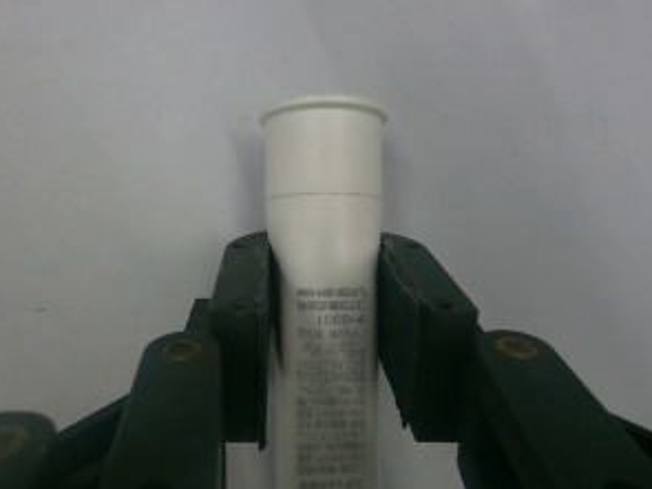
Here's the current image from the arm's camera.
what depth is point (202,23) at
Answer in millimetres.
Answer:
Approx. 114 millimeters
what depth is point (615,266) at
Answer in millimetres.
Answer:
Approx. 123 millimeters
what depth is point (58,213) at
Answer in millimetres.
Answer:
Approx. 107 millimeters
